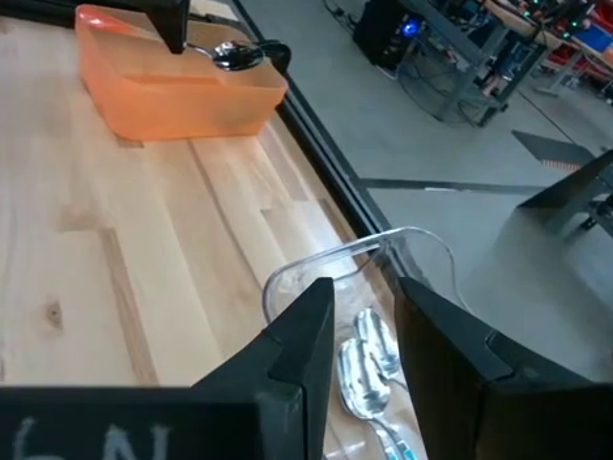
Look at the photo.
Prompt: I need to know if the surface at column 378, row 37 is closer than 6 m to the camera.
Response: yes

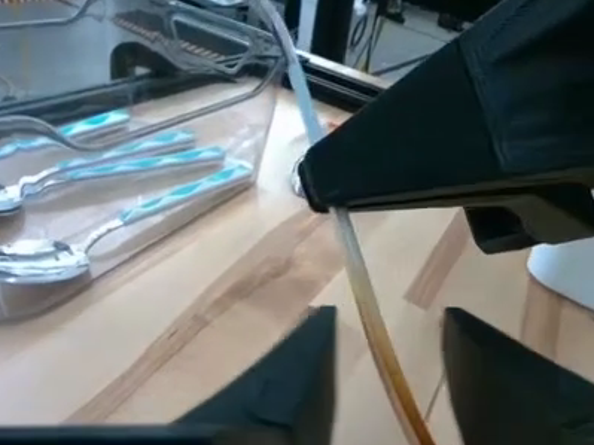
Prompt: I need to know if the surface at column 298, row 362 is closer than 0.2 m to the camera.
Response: yes

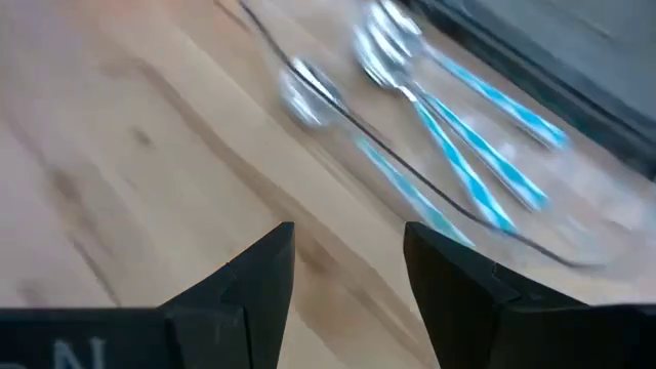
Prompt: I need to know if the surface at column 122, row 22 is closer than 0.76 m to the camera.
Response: yes

